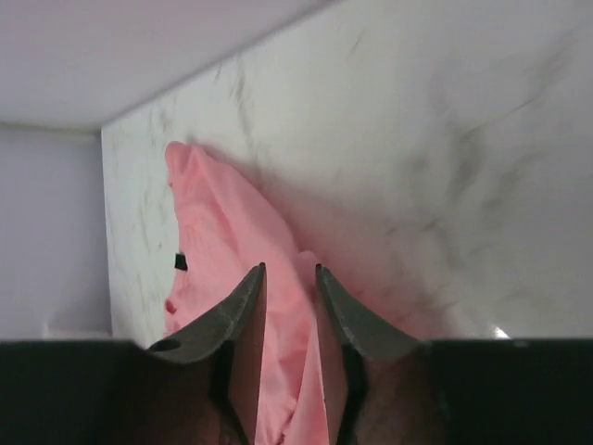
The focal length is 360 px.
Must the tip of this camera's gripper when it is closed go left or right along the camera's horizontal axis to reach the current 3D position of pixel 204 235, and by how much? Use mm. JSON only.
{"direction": "left", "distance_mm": 70}

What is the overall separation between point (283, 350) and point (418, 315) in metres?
0.085

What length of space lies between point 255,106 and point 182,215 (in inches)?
4.65

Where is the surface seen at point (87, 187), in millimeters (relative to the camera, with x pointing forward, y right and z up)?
(666, -384, 66)

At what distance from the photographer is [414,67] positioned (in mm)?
155

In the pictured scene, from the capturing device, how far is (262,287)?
127 mm

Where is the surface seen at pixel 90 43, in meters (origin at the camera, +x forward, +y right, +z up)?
(0.280, -0.160, 0.141)

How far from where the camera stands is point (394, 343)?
0.073 metres

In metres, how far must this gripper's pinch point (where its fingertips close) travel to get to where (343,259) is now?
0.056

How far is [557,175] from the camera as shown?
0.119m

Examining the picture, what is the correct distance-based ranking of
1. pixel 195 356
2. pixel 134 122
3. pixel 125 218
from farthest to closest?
pixel 125 218 → pixel 134 122 → pixel 195 356

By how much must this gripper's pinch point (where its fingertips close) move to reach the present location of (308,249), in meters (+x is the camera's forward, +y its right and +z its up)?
(0.069, 0.010, 0.005)

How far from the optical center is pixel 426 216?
157 mm

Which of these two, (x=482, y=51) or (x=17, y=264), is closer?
(x=482, y=51)

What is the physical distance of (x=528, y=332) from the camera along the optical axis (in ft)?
0.423

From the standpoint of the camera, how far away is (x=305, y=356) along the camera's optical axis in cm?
20.6

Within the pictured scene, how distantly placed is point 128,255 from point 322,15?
45.9 centimetres

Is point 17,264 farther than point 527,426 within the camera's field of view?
Yes

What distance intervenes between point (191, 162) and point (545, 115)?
0.244 metres

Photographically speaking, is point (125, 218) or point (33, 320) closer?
point (125, 218)

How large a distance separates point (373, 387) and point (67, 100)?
1.743 feet

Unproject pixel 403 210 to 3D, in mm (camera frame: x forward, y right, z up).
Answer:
(165, 50, 6)

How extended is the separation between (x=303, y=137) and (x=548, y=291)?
5.64 inches

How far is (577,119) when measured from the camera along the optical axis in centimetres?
11.3

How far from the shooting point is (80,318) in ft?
2.275

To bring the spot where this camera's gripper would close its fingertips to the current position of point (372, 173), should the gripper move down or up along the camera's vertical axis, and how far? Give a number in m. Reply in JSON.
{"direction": "up", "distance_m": 0.045}

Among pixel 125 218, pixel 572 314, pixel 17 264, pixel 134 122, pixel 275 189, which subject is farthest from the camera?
pixel 17 264
